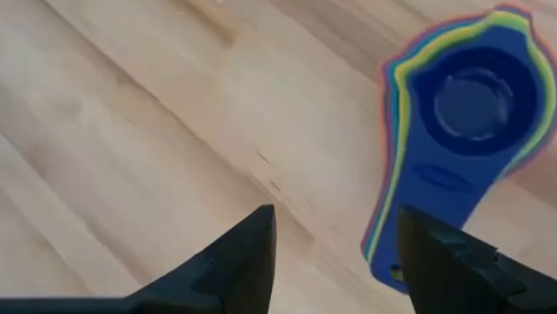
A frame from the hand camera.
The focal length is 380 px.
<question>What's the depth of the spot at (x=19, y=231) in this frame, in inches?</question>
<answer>15.2in</answer>
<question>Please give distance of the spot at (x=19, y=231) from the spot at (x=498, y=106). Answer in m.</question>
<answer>0.429m</answer>
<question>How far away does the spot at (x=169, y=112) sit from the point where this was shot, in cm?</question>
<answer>31.1cm</answer>
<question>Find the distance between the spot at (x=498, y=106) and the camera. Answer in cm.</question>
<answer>16.3cm</answer>
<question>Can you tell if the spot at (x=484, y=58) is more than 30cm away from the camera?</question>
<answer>no</answer>
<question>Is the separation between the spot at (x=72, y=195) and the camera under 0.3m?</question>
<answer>no</answer>
